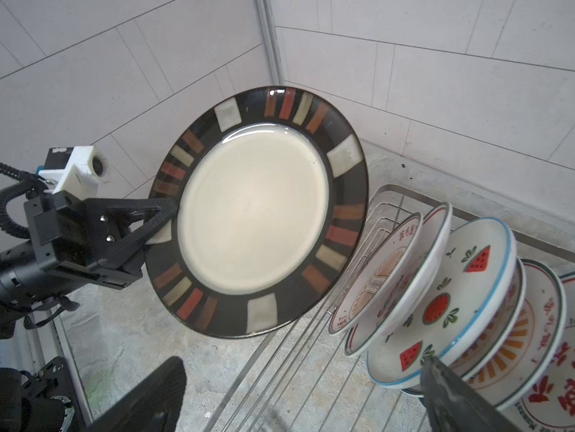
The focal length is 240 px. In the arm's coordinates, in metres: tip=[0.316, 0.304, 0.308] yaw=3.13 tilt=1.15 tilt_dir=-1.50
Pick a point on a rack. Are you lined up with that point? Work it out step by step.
Rack: pixel (300, 387)
Where the gripper would land if it went straight down: (331, 420)
Gap right in the image ≈ -0.040 m
Gap up in the image ≈ 0.036 m
Image right, in the arm's axes = (cos(yaw), sin(yaw)) = (cos(3.13), sin(3.13)) = (-1.000, 0.012)
Image up, in the arm's axes = (-sin(yaw), cos(yaw)) = (-0.012, -1.000)
Move = gap right · image right + gap up · image up = -0.040 · (-1.000, 0.012) + 0.036 · (-0.012, -1.000) = (0.040, -0.036) m
New position = tip + move = (0.316, 0.304) + (0.040, -0.036) = (0.356, 0.268) m
Length of the move = √(0.040² + (-0.036)²) = 0.054 m
Lined up (within 0.02 m)? 0.054 ≥ 0.02, so no
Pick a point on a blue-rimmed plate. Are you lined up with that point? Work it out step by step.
Blue-rimmed plate: pixel (451, 317)
Where the gripper would land if it went straight down: (331, 420)
Gap right in the image ≈ 0.115 m
Gap up in the image ≈ 0.055 m
Image right, in the arm's axes = (cos(yaw), sin(yaw)) = (cos(3.13), sin(3.13)) = (-1.000, 0.012)
Image up, in the arm's axes = (-sin(yaw), cos(yaw)) = (-0.012, -1.000)
Move = gap right · image right + gap up · image up = 0.115 · (-1.000, 0.012) + 0.055 · (-0.012, -1.000) = (-0.116, -0.054) m
New position = tip + move = (0.316, 0.304) + (-0.116, -0.054) = (0.200, 0.250) m
Length of the move = √((-0.116)² + (-0.054)²) = 0.128 m
Lined up (within 0.02 m)? 0.128 ≥ 0.02, so no
